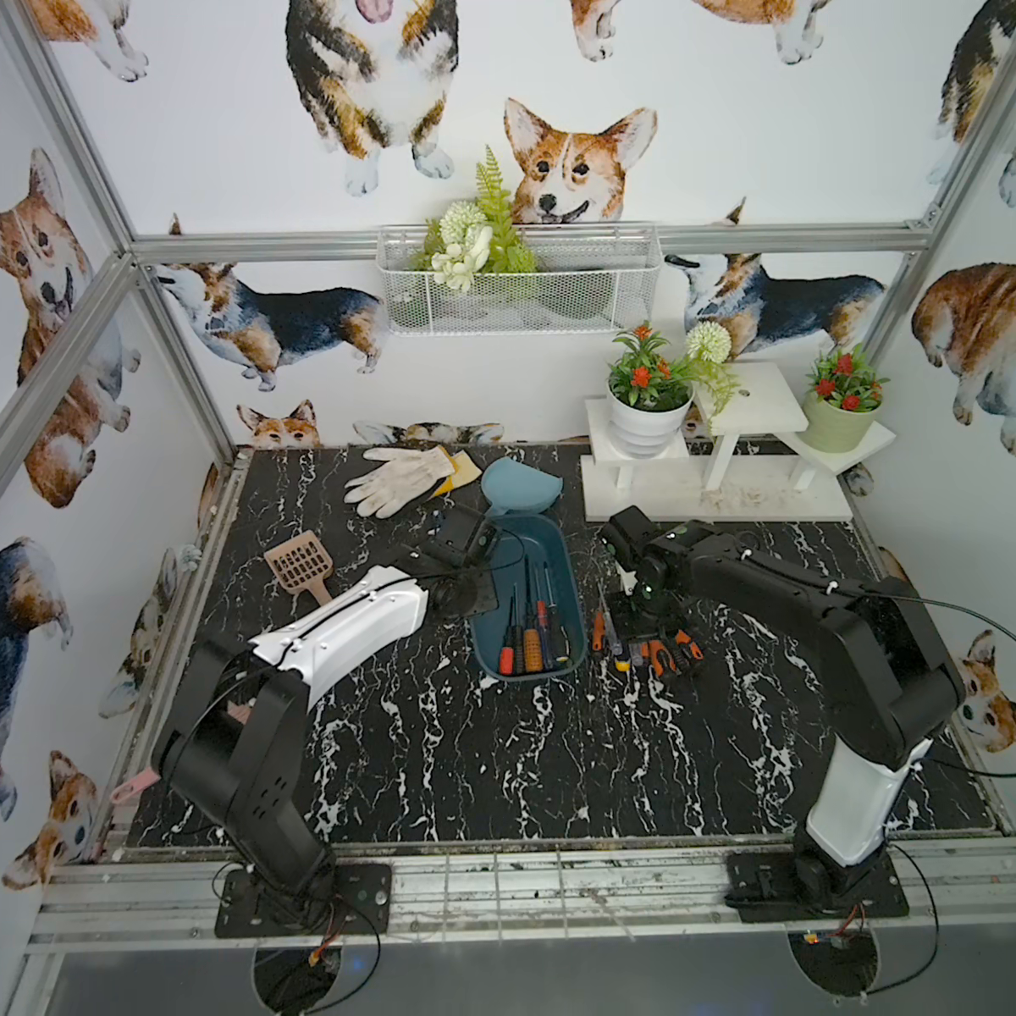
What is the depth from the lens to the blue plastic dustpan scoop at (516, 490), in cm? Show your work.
Physical size ≈ 14.4 cm
Edges: (480, 476), (552, 504)
Size in pixels = √((552 − 480)² + (504 − 476)²) = 77 px
Focal length ≈ 630 px
Depth = focal length × physical size ÷ size in pixels = 630 × 14.4 ÷ 77 = 117.8 cm
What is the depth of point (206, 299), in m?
1.020
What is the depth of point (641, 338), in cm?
89.3
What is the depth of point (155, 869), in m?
0.796
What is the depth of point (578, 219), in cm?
94.3
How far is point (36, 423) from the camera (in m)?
0.713
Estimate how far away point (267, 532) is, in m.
1.121
